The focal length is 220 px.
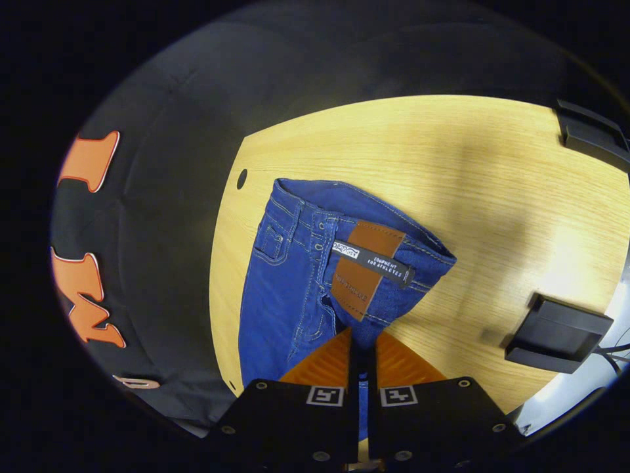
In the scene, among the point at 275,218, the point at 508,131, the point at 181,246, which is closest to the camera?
the point at 508,131

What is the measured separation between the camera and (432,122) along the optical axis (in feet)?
0.482

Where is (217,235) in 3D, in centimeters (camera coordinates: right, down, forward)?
(-28.0, -0.5, 55.3)

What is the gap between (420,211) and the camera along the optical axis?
153mm

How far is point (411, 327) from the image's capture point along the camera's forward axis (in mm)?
147

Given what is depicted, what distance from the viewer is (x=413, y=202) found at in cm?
15.9

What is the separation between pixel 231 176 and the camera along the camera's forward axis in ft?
1.771

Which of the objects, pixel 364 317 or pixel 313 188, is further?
pixel 313 188

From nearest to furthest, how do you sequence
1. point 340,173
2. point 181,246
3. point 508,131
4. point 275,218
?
point 508,131
point 340,173
point 275,218
point 181,246

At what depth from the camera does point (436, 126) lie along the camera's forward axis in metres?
0.144

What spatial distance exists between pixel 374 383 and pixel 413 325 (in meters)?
0.098

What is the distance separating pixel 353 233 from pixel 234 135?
0.559 m

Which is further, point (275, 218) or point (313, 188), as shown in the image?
point (275, 218)

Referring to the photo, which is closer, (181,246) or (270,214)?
(270,214)

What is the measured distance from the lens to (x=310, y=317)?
0.729ft

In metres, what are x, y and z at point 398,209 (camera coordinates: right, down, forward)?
(0.071, -0.027, 0.169)

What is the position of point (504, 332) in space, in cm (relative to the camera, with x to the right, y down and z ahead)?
(13.0, 8.0, 8.8)

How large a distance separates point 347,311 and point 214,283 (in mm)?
535

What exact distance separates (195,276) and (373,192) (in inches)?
23.34

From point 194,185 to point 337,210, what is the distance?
0.469 metres

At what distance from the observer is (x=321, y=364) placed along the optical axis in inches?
3.49

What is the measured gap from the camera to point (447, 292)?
13.0 cm
